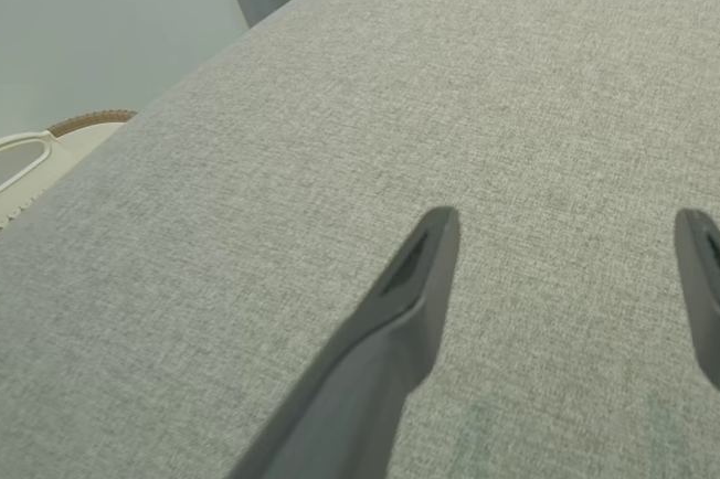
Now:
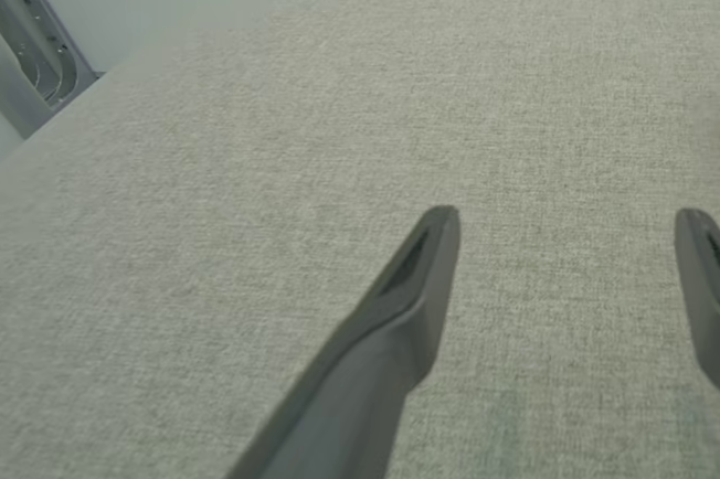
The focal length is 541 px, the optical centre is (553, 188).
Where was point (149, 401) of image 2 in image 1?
[483, 176]
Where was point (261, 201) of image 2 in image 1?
[549, 58]
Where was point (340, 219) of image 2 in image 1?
[620, 83]
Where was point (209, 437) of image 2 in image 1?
[535, 208]
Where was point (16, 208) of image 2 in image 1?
[337, 29]
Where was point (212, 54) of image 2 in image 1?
out of view
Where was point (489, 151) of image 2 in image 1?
out of view
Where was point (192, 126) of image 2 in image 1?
out of view
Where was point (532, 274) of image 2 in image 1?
out of view
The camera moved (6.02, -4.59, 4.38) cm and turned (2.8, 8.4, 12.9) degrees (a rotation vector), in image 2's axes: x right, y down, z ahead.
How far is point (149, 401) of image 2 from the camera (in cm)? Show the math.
Match in image 1: (483, 176)
Lens distortion: too large to triangulate
Depth by eye ≈ 14.5 cm
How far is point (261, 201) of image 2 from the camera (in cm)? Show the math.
Match in image 1: (549, 58)
Lens distortion: small
With the camera's turn undone = (549, 58) rotated by (-2.8, -8.4, -12.9) degrees = (444, 97)
Shift in x = 444 − 261 = 183 px
Pixels from centre = 444 − 553 = -109 px
Depth = (focal length × move right − pixels from centre × move ahead) / shift = (541 × 6.02 − (-109) × 4.38) / 183 = (3256.82 − (-477.42)) / 183 = 3734.24 / 183 = 20.4 cm
